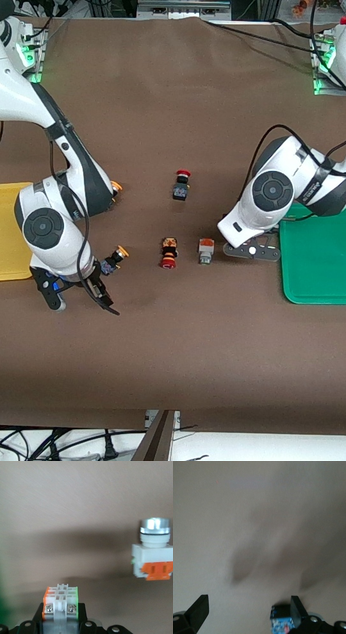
* **the white switch at 61,602 depth (from camera) (cm):** 12.2
* **the white switch at 61,602 vert. offset from the gripper's centerline, wrist cam (cm):** up: 2.8
